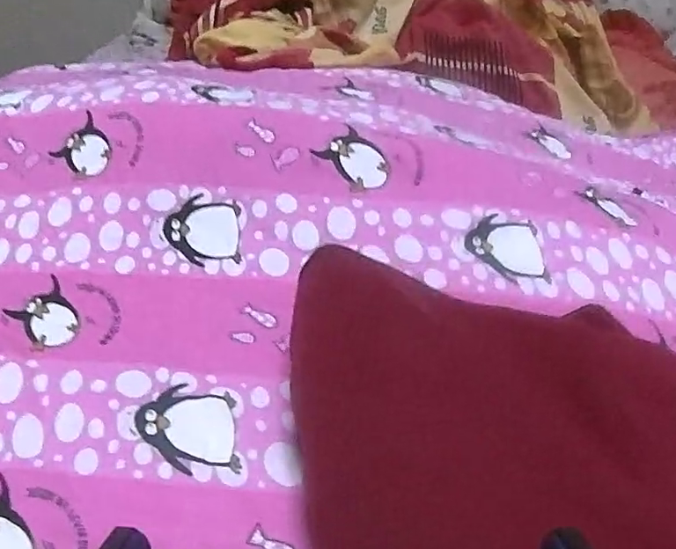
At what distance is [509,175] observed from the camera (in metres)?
0.37

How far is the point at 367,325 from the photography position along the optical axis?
0.21 m

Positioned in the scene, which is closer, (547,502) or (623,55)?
(547,502)

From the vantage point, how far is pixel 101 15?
1228 mm

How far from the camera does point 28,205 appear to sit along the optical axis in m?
0.34

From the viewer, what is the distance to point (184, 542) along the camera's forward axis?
7.76 inches

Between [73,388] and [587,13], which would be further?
[587,13]

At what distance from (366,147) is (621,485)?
0.28m

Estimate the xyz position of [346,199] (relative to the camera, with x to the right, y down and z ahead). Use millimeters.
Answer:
(5, -50, 359)

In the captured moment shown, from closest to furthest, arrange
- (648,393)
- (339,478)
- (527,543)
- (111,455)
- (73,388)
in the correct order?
1. (527,543)
2. (339,478)
3. (648,393)
4. (111,455)
5. (73,388)

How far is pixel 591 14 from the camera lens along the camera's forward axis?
82.4cm

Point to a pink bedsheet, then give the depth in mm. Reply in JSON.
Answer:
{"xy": [48, 410], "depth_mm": 241}

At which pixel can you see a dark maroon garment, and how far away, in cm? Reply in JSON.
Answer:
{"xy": [488, 463], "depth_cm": 16.3}

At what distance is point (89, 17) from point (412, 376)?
145.1cm

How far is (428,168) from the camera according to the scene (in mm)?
367

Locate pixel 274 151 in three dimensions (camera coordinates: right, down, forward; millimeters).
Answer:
(-43, -85, 363)

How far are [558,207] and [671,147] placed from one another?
1.098ft

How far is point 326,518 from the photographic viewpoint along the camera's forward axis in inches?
6.30

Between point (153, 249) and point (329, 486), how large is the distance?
222mm
